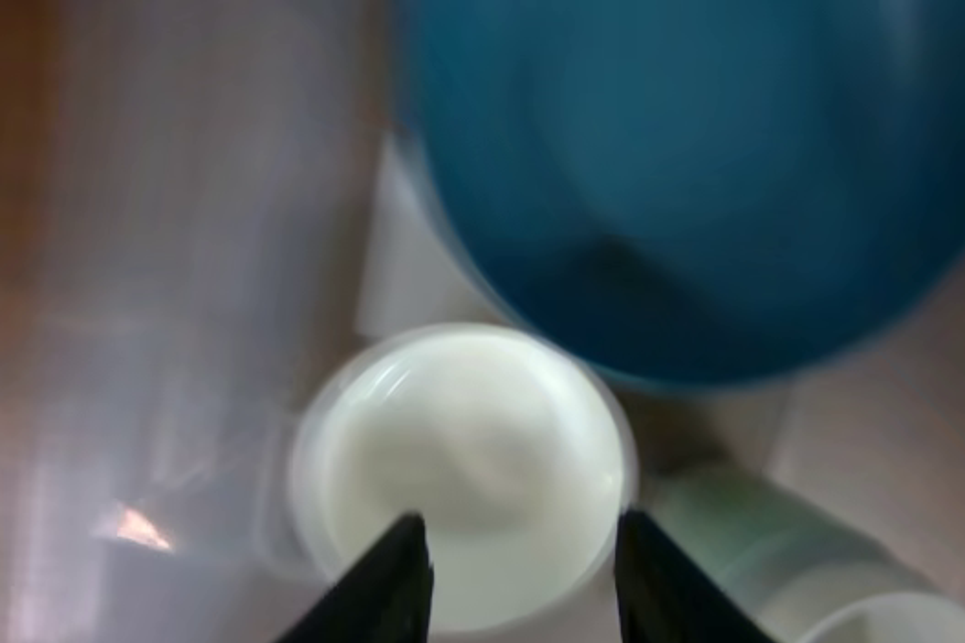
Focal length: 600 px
To place the blue bowl at (720,163) at the white cup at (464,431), the robot would have to move it horizontally to the left in the image.
In image terms, the vertical direction the white cup must move to reach the blue bowl at (720,163) is up.
